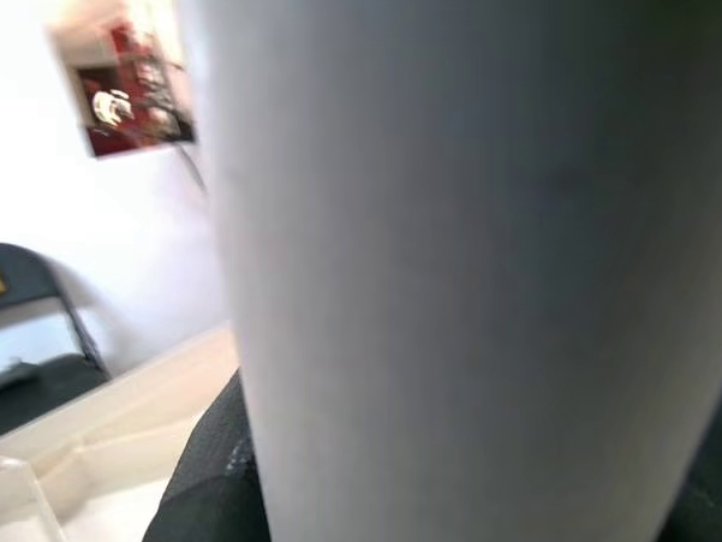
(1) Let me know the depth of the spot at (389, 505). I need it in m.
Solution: Roughly 0.062 m.
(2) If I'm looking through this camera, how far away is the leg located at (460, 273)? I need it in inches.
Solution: Roughly 1.9 in.
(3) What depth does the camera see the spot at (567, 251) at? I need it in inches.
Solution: Roughly 1.9 in.
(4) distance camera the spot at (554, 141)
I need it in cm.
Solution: Roughly 4.4 cm.
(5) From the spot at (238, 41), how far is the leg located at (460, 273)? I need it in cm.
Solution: Roughly 3.3 cm.
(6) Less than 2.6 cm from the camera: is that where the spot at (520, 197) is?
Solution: No.
